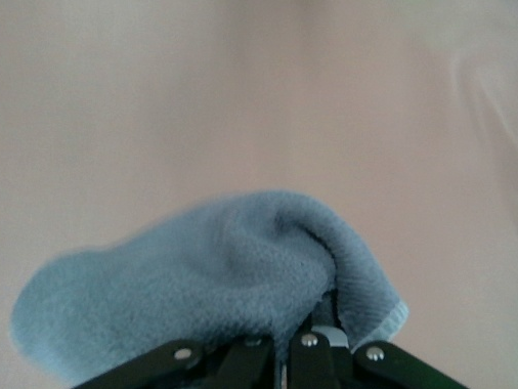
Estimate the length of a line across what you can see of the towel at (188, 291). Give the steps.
Physical size ≈ 12.4 cm
Edge pixels: (10, 327), (372, 255)
Size in the image = √((372 − 10)² + (327 − 255)²) = 369 px
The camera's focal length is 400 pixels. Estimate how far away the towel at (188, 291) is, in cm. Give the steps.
Depth = focal length × physical size / size in the image = 400 × 12.4 / 369 = 13.4 cm
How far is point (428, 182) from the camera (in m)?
0.56
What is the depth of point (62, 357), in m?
0.12
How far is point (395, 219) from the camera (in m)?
0.51
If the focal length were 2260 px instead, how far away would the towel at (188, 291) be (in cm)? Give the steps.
Depth = focal length × physical size / size in the image = 2260 × 12.4 / 369 = 75.9 cm
